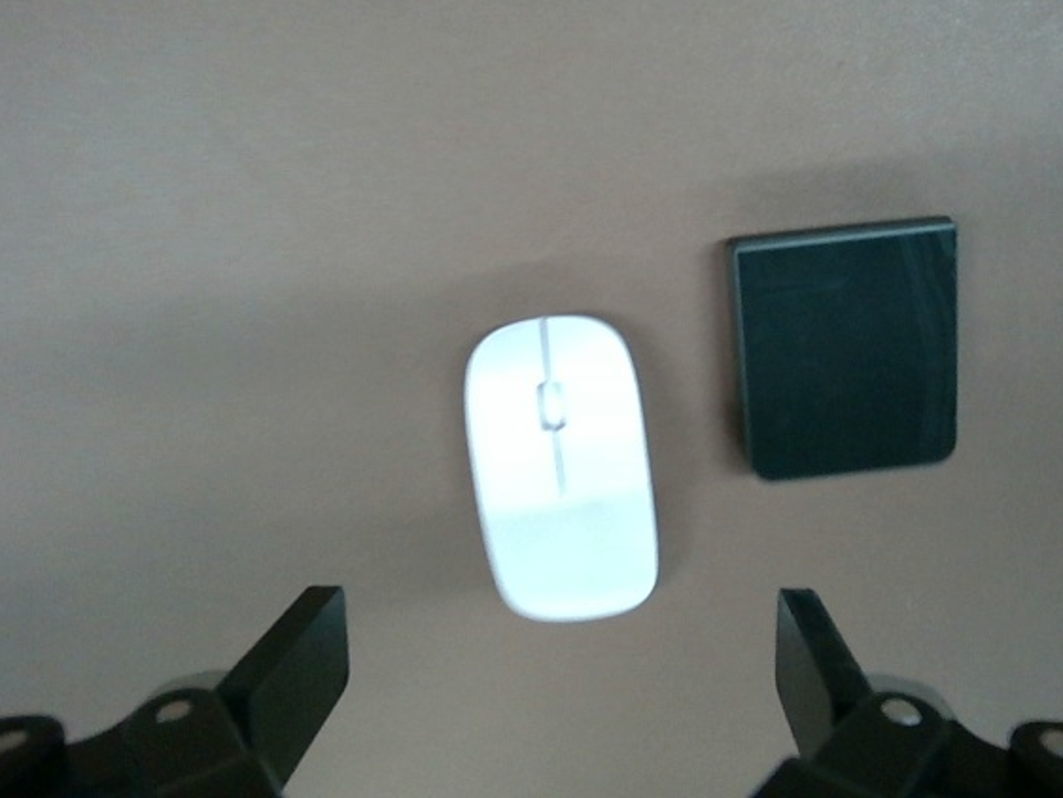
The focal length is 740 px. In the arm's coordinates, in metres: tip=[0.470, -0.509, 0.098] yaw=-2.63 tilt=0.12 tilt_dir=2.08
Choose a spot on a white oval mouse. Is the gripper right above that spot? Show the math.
White oval mouse: at (560, 488)
Going straight down, the gripper lands at: (575, 493)
Gap right in the picture ≈ -0.005 m
Gap up in the picture ≈ 0.002 m
Picture right, in the arm's axes = (cos(yaw), sin(yaw)) = (cos(-2.63), sin(-2.63)) = (-0.872, -0.490)
Picture up, in the arm's axes = (-sin(yaw), cos(yaw)) = (0.490, -0.872)
Move = gap right · picture right + gap up · picture up = -0.005 · (-0.872, -0.490) + 0.002 · (0.490, -0.872) = (0.005, 0.001) m
Goal = tip + move = (0.470, -0.509) + (0.005, 0.001) = (0.475, -0.508) m
Length of the move = √(0.005² + 0.001²) = 0.005 m
Lined up (within 0.02 m)? 0.005 < 0.02, so yes
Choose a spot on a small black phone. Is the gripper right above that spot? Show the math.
Small black phone: at (848, 350)
Going straight down, the gripper lands at: (575, 493)
Gap right in the picture ≈ 0.091 m
Gap up in the picture ≈ 0.044 m
Picture right, in the arm's axes = (cos(yaw), sin(yaw)) = (cos(-2.63), sin(-2.63)) = (-0.872, -0.490)
Picture up, in the arm's axes = (-sin(yaw), cos(yaw)) = (0.490, -0.872)
Move = gap right · picture right + gap up · picture up = 0.091 · (-0.872, -0.490) + 0.044 · (0.490, -0.872) = (-0.058, -0.083) m
Goal = tip + move = (0.470, -0.509) + (-0.058, -0.083) = (0.412, -0.592) m
Length of the move = √((-0.058)² + (-0.083)²) = 0.101 m
Lined up (within 0.02 m)? 0.101 ≥ 0.02, so no
